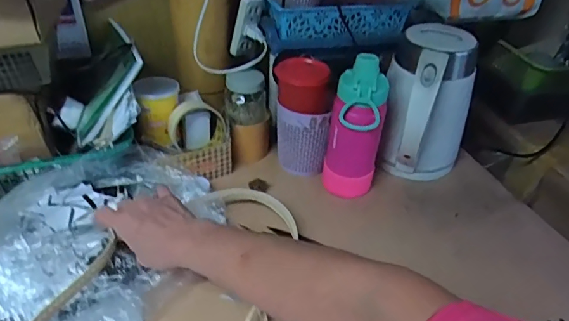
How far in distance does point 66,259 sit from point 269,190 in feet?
0.95

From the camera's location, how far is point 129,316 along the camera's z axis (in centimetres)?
47.7

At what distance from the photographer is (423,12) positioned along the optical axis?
2.439 ft

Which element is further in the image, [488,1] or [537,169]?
[537,169]

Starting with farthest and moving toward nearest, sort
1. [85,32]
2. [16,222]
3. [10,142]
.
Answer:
[85,32] > [10,142] > [16,222]

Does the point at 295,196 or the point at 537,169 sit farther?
the point at 537,169

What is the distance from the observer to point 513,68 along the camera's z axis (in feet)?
2.82

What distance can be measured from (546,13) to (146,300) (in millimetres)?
927

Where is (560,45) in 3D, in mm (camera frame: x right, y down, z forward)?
(561, -232, 888)

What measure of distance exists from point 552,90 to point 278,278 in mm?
826

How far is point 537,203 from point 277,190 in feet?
1.86

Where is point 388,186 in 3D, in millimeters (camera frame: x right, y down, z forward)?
(164, 41, 694)

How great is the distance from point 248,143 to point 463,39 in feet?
1.18

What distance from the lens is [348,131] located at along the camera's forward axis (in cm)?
59.9

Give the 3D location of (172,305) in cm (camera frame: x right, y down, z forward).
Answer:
(-12.6, 16.4, 49.3)

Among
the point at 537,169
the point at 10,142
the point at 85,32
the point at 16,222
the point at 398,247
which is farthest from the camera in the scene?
the point at 537,169

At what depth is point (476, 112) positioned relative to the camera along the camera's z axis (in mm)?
1006

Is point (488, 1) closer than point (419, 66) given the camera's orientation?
No

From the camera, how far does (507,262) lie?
61.9 centimetres

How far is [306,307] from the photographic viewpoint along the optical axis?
339 millimetres

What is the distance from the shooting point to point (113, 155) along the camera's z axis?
59.4 cm

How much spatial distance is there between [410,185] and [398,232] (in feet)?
0.29

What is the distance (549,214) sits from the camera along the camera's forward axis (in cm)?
86.4
